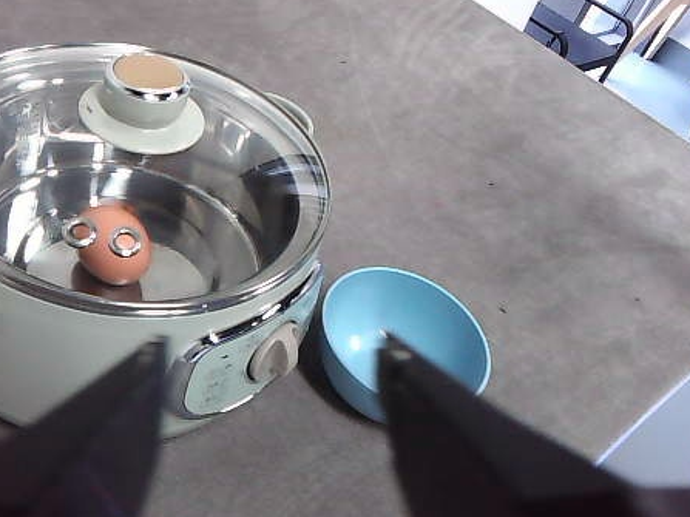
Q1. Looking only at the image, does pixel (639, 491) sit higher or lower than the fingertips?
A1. lower

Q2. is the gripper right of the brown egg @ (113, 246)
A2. yep

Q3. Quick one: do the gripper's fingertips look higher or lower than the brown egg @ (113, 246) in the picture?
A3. lower

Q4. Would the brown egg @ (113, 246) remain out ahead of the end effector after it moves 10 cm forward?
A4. yep

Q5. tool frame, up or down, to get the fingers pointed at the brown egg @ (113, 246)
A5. down

